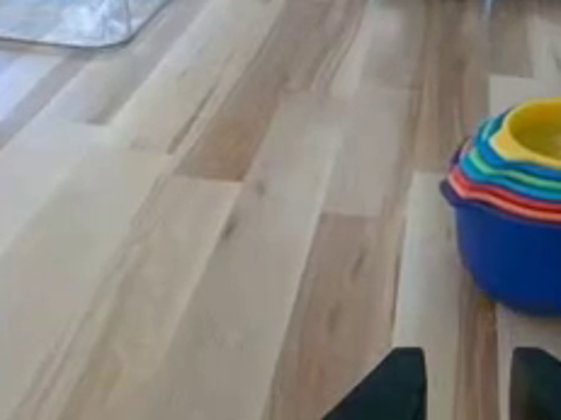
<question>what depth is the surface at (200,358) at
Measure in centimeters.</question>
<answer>31.8 centimeters.</answer>
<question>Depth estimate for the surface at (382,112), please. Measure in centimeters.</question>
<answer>49.6 centimeters.</answer>
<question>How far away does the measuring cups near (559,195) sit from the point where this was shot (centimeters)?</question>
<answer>29.6 centimeters.</answer>
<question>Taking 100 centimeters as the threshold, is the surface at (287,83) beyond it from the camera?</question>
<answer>Nope.</answer>
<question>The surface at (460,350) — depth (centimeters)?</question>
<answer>31.6 centimeters.</answer>
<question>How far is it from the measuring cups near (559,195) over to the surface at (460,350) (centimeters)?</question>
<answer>7.6 centimeters.</answer>
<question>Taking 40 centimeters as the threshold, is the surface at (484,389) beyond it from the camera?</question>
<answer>Nope.</answer>
